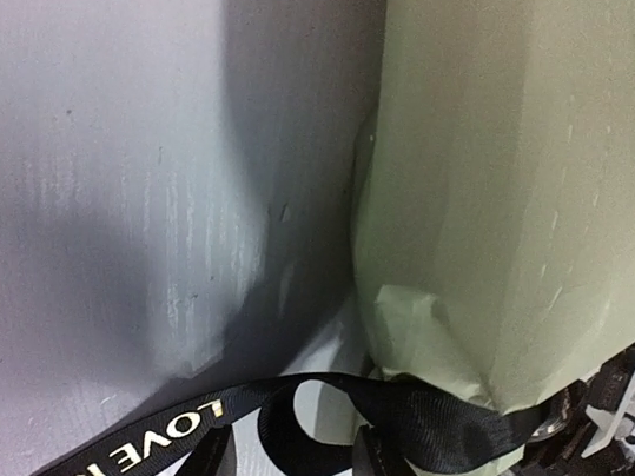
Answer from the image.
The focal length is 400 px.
**Poking the paper seen at x=522, y=199 so it moves away from the image's vertical centre line: left or right side?**
left

**Between saying the lettered ribbon seen at x=440, y=423 is on the photo's right and saying it is on the photo's left, which is the mistake, the first or the second?**
the second

